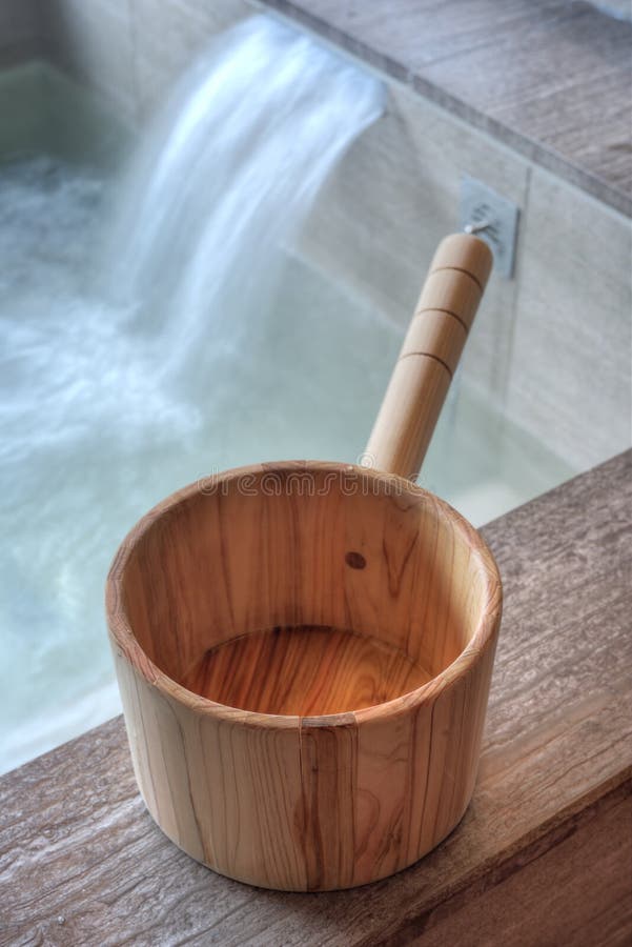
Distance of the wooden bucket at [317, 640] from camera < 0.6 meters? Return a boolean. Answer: false
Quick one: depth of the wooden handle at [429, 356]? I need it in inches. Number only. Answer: 36.6
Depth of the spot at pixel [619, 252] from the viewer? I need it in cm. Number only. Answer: 137.7
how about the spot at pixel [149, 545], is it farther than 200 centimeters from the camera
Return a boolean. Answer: false
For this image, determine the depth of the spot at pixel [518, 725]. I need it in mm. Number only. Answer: 916
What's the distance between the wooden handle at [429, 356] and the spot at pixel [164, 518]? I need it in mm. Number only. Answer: 180
